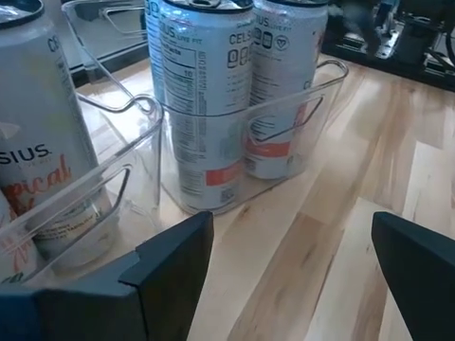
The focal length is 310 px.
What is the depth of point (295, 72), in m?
0.21
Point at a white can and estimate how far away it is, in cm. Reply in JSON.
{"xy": [207, 26], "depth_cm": 15.6}
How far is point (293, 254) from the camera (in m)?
0.24
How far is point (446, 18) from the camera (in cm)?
47.1
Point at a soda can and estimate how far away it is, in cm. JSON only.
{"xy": [3, 263], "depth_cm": 14.9}
